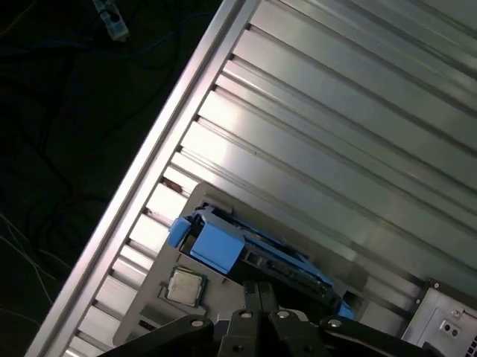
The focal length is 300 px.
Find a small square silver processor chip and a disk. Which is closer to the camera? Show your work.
Small square silver processor chip: pixel (185, 285), depth ≈ 31.1 cm
Disk: pixel (246, 249), depth ≈ 17.6 cm
Depths: 17.6 < 31.1
Closer: disk
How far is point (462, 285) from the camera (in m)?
0.333
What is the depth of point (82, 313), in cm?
33.1
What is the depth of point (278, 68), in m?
0.333
